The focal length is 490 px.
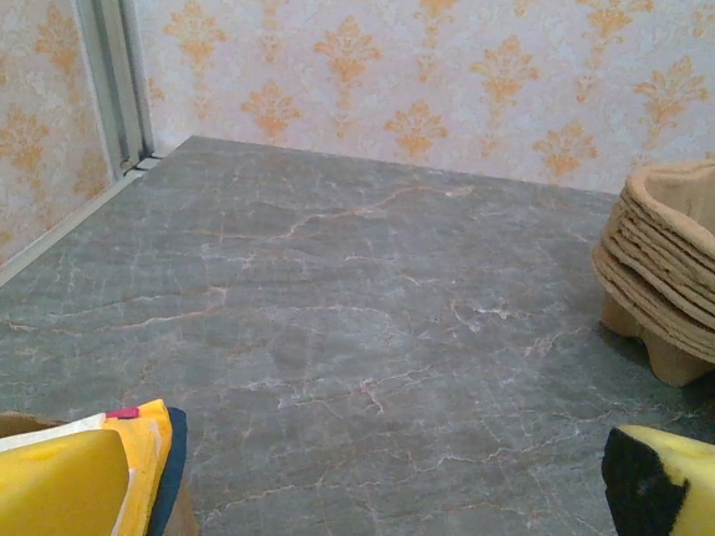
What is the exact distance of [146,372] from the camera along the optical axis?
0.242 metres

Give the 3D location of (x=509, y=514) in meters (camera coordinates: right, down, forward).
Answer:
(0.062, 0.101, 0.198)

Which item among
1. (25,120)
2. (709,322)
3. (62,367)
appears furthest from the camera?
(25,120)

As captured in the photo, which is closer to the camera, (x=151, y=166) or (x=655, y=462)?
(x=655, y=462)

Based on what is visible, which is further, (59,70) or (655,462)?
(59,70)

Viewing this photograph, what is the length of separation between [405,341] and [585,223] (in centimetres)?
23.2

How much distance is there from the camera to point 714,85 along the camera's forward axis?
417mm

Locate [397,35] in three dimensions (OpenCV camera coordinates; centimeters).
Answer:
(3.5, -20.4, 43.0)

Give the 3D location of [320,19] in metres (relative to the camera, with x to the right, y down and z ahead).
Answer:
(-0.033, -0.220, 0.432)

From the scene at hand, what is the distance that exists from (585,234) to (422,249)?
0.483 ft

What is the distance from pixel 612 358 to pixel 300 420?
0.601 feet

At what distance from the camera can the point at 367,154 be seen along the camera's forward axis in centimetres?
49.1

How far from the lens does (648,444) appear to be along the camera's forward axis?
80 mm

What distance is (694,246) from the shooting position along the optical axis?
21.8 centimetres

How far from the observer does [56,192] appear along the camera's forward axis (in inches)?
16.86

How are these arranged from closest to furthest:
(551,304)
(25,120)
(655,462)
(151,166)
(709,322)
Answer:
(655,462) → (709,322) → (551,304) → (25,120) → (151,166)

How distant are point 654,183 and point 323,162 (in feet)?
0.964

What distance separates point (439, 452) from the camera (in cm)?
21.9

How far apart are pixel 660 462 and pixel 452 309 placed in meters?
0.230

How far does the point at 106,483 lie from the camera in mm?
89

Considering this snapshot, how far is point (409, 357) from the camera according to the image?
26.7 centimetres
